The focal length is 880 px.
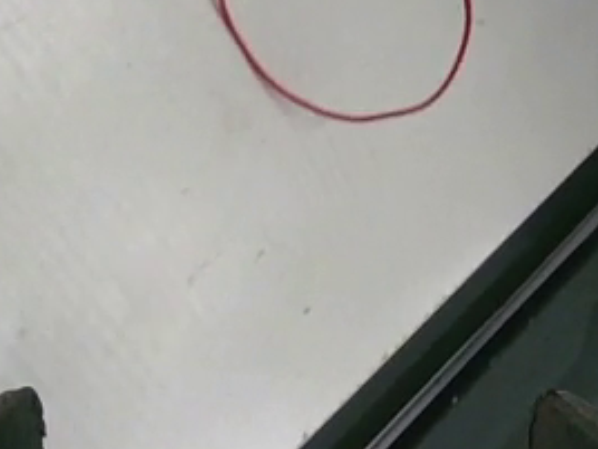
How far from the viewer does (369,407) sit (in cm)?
33.7

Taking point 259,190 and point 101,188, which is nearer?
point 101,188

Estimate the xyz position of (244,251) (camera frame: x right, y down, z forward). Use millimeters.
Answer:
(-18, 9, 296)

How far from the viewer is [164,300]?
28.0 cm

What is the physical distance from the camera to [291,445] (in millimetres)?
314

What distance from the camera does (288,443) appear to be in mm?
313

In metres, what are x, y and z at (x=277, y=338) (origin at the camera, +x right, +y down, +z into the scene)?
(-0.008, 0.040, 0.307)

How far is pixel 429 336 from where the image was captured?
0.352m

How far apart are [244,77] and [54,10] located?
0.065m

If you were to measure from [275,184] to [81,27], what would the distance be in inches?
3.23

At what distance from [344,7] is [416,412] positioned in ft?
0.526

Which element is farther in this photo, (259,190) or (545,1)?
(545,1)

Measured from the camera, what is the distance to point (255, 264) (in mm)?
299

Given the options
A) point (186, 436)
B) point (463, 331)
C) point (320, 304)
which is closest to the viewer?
point (186, 436)

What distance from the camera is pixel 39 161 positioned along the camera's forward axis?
25.4 centimetres

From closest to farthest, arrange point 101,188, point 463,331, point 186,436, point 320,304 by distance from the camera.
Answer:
point 101,188, point 186,436, point 320,304, point 463,331

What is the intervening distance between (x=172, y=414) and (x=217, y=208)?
0.069 meters

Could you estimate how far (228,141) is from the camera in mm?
290

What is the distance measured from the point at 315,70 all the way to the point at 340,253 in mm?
65

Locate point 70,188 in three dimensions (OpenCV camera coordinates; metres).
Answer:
(-0.067, -0.010, 0.259)

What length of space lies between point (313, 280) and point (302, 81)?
0.069 meters

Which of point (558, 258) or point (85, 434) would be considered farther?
point (558, 258)

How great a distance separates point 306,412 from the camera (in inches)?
12.49
